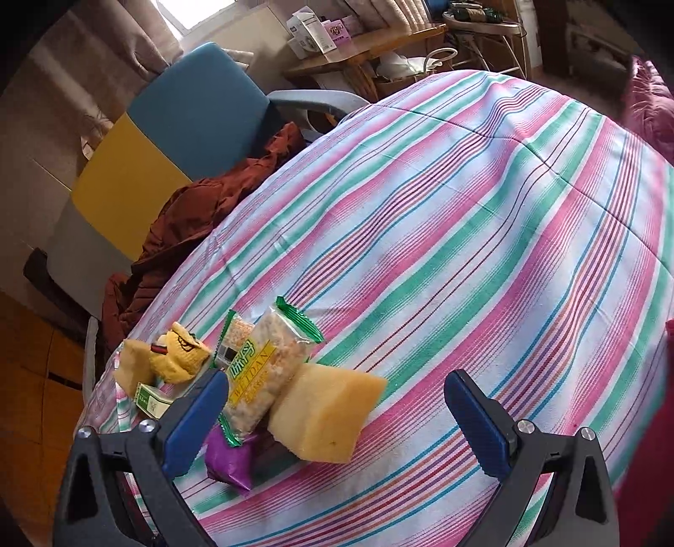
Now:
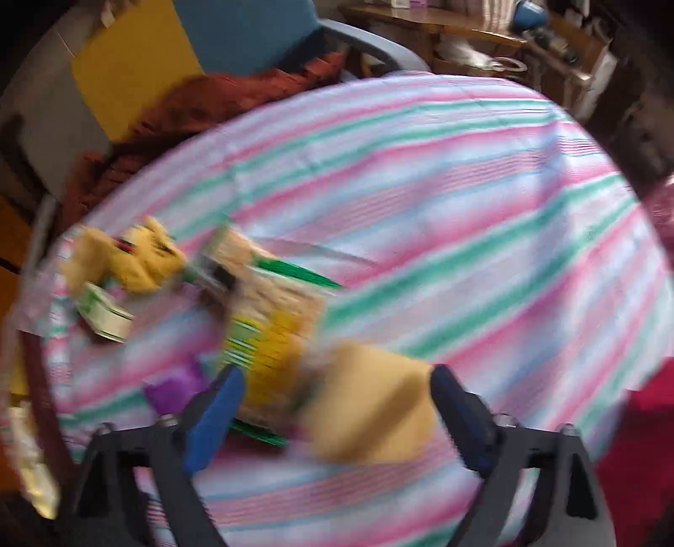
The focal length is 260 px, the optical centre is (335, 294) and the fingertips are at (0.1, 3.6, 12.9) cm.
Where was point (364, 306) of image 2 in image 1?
[344, 349]
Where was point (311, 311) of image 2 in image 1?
[292, 349]
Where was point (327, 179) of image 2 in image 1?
[297, 249]
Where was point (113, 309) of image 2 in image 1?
[162, 399]
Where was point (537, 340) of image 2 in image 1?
[530, 318]
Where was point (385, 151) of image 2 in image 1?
[338, 204]
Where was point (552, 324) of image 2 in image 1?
[543, 294]
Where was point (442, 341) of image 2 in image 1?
[426, 358]
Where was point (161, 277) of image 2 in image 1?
[192, 368]
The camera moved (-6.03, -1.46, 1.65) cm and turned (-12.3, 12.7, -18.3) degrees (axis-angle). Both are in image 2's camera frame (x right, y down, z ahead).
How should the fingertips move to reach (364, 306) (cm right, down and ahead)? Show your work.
In image 1: (344, 349)
Lens distortion: small
Without the rotation = (344, 349) rotated by (12.3, -12.7, 18.3) degrees = (278, 284)
Disparity in x = 278 - 364 = -86 px
Pixels from centre = 278 - 335 = -57 px
Depth = (focal length × move right - pixels from centre × move ahead) / disparity = (260 × (-6.03) - (-57) × 1.65) / (-86) = (-1567.8 - (-94.05)) / (-86) = -1473.75 / (-86) = 17.1 cm
Right of the camera = (x - centre x) × depth / focal length = (364 - 335) × 17.1 / 260 = 1.9 cm
Down from the camera = (y - centre y) × depth / focal length = (306 - 294) × 17.1 / 260 = 0.8 cm
Offset = (right, down, depth) - fingertips = (1.9, 0.8, 17.1) - (0.1, 3.6, 12.9) = (1.8, -2.8, 4.2) cm
Is that point where the fingertips would close? no
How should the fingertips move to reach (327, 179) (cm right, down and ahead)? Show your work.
In image 1: (297, 249)
Lens distortion: small
Without the rotation = (297, 249) rotated by (12.3, -12.7, 18.3) degrees = (259, 164)
Disparity in x = 259 - 327 = -68 px
Pixels from centre = 259 - 335 = -76 px
Depth = (focal length × move right - pixels from centre × move ahead) / disparity = (260 × (-6.03) - (-76) × 1.65) / (-68) = (-1567.8 - (-125.4)) / (-68) = -1442.4 / (-68) = 21.2 cm
Right of the camera ≈ -0.7 cm
Down from the camera ≈ -10.1 cm
Offset = (right, down, depth) - fingertips = (-0.7, -10.1, 21.2) - (0.1, 3.6, 12.9) = (-0.8, -13.7, 8.3) cm
Is that point where the fingertips would close? no
